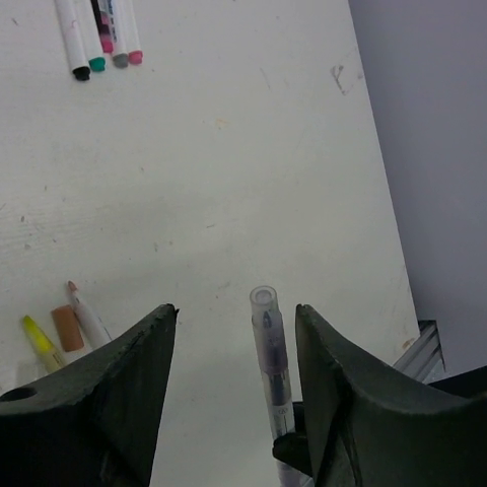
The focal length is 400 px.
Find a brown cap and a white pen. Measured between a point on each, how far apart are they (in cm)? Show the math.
Brown cap: at (65, 320), depth ~ 26.5 cm
White pen: at (91, 325), depth ~ 27.8 cm
Gap across the image ~ 1.4 cm
Depth gap = 27.8 - 26.5 = 1.3 cm
Total distance = sqrt(gap across the image**2 + depth gap**2) = sqrt(1.4**2 + 1.3**2) = 1.9 cm
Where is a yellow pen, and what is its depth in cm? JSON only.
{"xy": [45, 349], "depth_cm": 25.4}
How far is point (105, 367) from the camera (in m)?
0.09
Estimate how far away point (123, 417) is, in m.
0.08
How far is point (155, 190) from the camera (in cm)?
33.5
